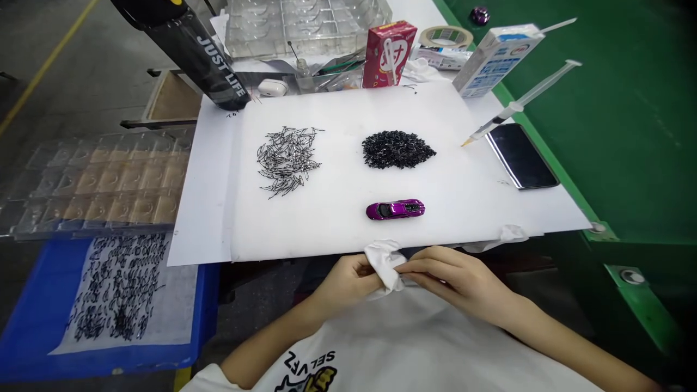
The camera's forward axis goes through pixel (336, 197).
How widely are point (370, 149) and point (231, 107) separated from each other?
0.316 metres

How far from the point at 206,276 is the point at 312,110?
48.4 cm

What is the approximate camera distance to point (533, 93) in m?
0.189

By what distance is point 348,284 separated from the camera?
0.200 m

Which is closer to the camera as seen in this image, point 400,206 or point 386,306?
point 400,206

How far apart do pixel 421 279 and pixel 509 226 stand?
15.2 cm

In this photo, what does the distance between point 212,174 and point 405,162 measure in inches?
12.82

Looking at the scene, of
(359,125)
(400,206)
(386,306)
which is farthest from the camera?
(359,125)

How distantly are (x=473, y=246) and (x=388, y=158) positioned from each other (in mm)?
228

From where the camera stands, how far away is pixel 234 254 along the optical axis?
236 mm

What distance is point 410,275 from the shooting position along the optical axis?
192mm

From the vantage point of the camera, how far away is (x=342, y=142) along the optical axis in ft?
0.948

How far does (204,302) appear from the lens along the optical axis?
1.115 feet

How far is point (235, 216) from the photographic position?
253 mm

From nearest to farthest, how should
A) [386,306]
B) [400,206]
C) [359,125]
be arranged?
1. [400,206]
2. [386,306]
3. [359,125]

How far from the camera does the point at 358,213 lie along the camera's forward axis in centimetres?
24.3

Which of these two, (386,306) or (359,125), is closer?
(386,306)

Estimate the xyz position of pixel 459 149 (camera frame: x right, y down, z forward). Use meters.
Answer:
(0.197, -0.101, 0.275)

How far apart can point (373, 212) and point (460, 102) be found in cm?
31.8

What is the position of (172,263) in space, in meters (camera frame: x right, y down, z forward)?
(-0.247, 0.134, 0.259)

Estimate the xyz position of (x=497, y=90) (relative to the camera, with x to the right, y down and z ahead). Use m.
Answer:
(0.329, -0.288, 0.352)

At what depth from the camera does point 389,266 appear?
204 millimetres
